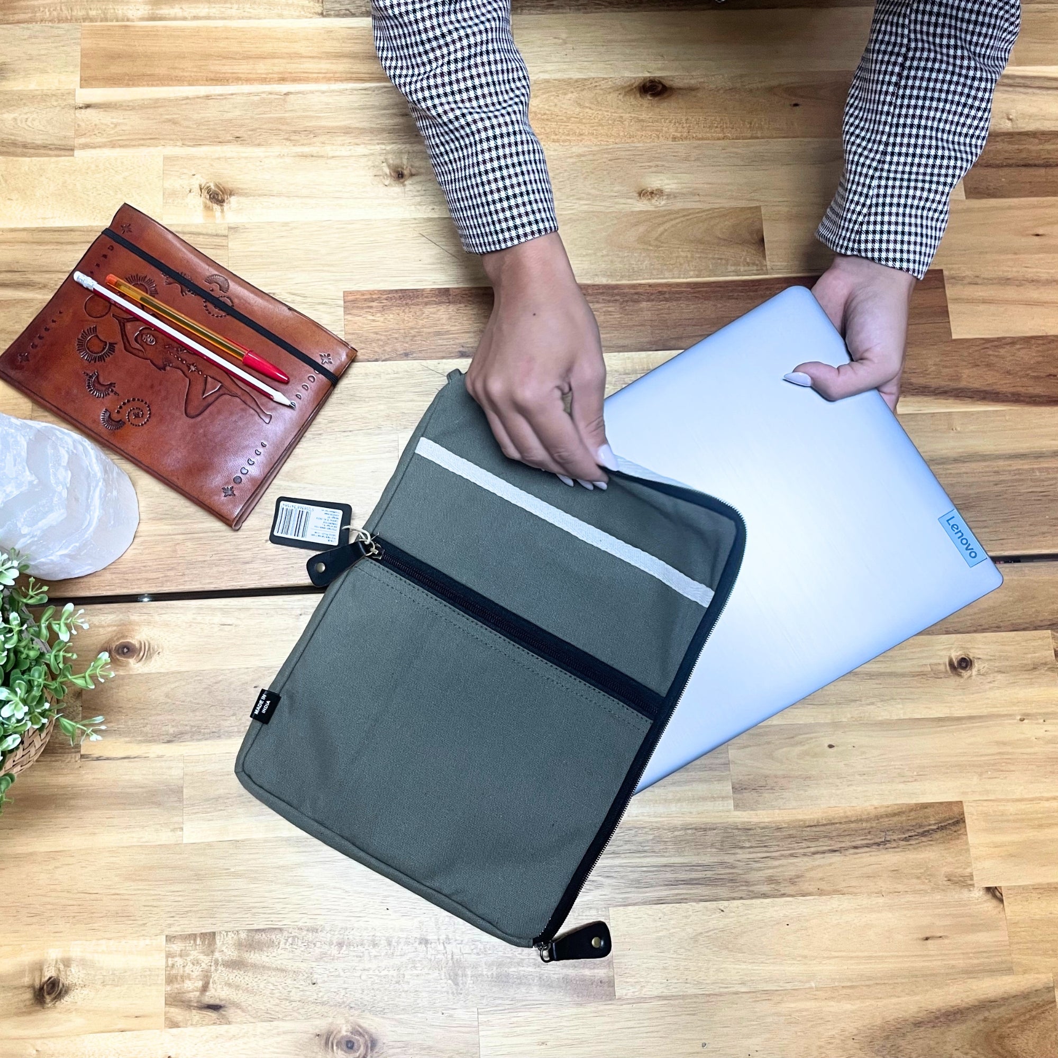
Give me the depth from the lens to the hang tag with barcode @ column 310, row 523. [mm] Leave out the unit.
845
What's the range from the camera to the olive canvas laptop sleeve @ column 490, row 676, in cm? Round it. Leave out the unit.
75
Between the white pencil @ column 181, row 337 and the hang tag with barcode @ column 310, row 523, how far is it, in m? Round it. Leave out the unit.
0.16
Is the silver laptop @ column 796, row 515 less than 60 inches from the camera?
Yes.
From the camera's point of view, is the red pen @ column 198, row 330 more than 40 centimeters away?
Yes.
